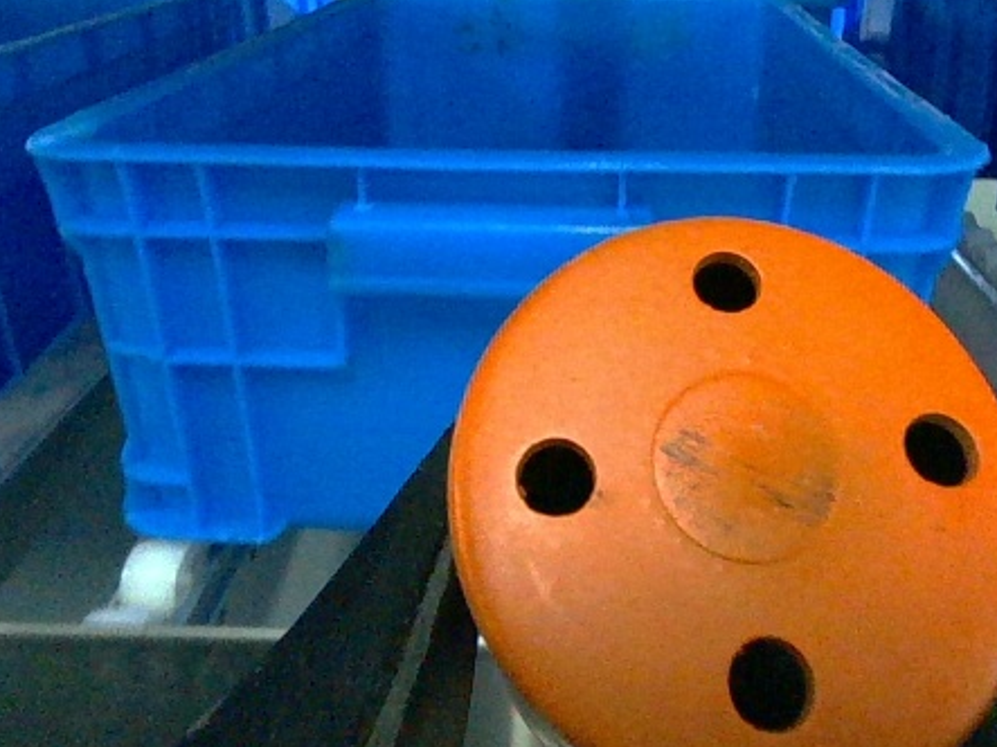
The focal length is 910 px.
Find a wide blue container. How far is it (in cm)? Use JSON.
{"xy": [307, 221], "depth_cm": 29.0}
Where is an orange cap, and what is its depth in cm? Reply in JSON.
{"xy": [743, 523], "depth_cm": 6.3}
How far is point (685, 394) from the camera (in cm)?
6.6
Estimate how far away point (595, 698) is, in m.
0.061
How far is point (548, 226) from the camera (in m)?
0.278
